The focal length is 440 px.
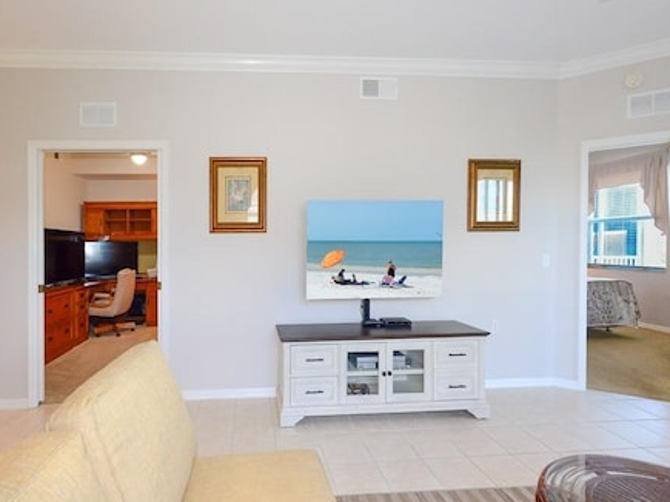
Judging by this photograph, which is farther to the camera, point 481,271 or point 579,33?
point 481,271

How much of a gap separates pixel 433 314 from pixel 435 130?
1.59 metres

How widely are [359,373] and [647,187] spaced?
606cm

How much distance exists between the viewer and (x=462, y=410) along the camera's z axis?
3436 mm

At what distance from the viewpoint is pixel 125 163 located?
662 cm

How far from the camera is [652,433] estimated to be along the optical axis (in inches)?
121

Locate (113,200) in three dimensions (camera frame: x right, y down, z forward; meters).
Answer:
(-3.65, -0.82, 7.16)

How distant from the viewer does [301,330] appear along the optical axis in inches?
135

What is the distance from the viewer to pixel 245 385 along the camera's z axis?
12.0 ft

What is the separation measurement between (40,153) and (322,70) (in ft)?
7.78

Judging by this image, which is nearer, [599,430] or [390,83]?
[599,430]

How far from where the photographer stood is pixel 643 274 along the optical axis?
22.7ft

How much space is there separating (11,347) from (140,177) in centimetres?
415

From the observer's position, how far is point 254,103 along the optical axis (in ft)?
11.9

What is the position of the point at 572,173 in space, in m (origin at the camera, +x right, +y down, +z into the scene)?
(2.07, -0.68, 3.94)

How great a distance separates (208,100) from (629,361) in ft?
16.6

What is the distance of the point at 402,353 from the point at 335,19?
7.91ft

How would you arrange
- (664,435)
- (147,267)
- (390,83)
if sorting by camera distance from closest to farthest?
(664,435), (390,83), (147,267)

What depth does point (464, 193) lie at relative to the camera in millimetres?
3873

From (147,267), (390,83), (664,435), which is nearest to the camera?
(664,435)

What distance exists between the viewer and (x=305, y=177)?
3.69 metres

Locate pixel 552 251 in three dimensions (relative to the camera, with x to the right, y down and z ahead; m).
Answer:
(1.93, 0.01, 4.00)

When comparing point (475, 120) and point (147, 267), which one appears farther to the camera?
point (147, 267)
